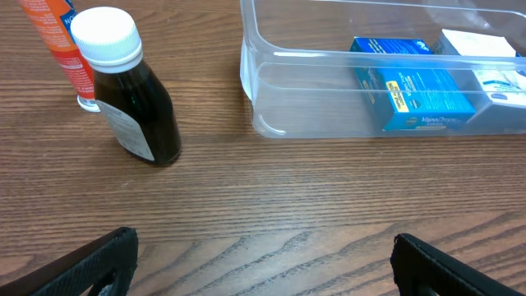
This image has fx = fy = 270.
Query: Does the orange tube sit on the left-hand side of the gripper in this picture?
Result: yes
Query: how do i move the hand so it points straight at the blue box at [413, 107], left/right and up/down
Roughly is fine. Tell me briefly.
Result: Needs 13cm right and 0cm up to point at the blue box at [413, 107].
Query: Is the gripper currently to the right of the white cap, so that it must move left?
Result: yes
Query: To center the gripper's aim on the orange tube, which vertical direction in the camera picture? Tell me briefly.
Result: The gripper should go up.
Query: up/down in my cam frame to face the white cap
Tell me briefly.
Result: Go up to aim at the white cap.
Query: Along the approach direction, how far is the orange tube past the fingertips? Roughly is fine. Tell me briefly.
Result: That'd be 12cm.
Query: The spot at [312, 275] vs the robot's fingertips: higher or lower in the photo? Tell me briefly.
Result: In the photo, the spot at [312, 275] appears lower than the robot's fingertips.
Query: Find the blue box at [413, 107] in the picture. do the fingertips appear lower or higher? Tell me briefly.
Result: The fingertips are lower in the picture.
